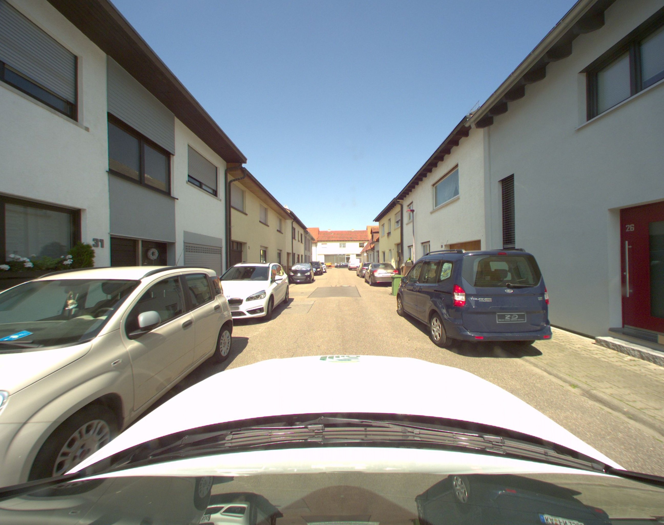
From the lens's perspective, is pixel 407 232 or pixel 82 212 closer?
pixel 82 212

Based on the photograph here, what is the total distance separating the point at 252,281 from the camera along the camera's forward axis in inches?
272

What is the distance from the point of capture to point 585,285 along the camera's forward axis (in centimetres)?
485

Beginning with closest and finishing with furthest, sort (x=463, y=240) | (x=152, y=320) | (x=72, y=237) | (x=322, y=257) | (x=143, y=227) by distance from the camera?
(x=152, y=320) < (x=72, y=237) < (x=143, y=227) < (x=463, y=240) < (x=322, y=257)

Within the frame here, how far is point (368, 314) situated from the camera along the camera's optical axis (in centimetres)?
713

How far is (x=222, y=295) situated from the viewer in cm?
409

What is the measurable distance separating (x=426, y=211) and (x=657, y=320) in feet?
33.5

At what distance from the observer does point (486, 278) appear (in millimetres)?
4057

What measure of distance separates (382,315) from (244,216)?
946 cm

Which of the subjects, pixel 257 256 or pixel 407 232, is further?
pixel 407 232

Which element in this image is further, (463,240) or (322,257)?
(322,257)

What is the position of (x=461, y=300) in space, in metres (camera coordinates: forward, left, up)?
(4.03, -2.02, -0.64)

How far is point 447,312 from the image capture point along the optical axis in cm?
417

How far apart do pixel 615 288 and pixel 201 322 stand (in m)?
6.90

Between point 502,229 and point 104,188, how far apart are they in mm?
10075

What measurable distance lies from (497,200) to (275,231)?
50.8 feet

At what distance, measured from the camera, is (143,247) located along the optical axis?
21.4 ft

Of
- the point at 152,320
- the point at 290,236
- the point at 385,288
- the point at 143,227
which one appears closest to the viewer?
the point at 152,320

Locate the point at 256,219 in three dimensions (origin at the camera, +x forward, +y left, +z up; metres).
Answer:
(15.05, 4.84, 2.51)

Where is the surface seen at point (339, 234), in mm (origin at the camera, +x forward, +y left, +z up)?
(61711, -576, 6420)

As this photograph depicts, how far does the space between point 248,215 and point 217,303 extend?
1075 cm

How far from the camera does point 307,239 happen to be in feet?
131

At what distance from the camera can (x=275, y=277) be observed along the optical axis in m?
7.59
